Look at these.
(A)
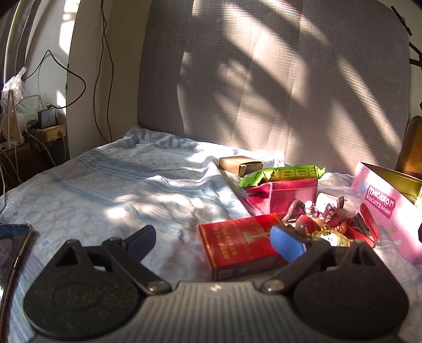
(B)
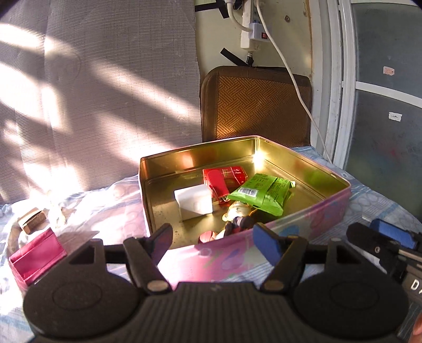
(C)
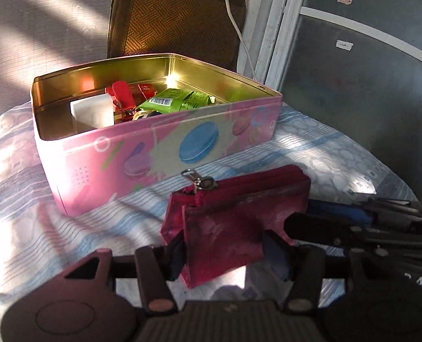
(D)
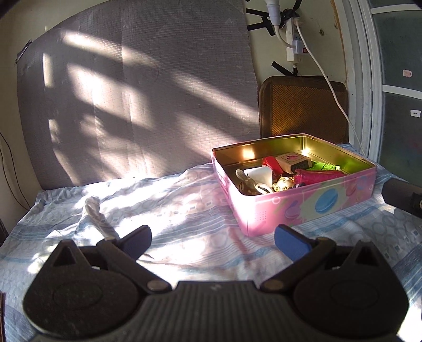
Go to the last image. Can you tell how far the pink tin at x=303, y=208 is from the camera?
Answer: Around 29.0 cm.
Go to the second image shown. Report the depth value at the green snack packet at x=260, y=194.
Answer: 31.3 cm or so.
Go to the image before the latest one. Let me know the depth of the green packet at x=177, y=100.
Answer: Depth: 31.1 cm.
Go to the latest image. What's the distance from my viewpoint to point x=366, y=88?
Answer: The camera is 49.6 cm from point x=366, y=88.
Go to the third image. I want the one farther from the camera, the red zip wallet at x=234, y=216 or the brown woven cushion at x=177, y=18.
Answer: the brown woven cushion
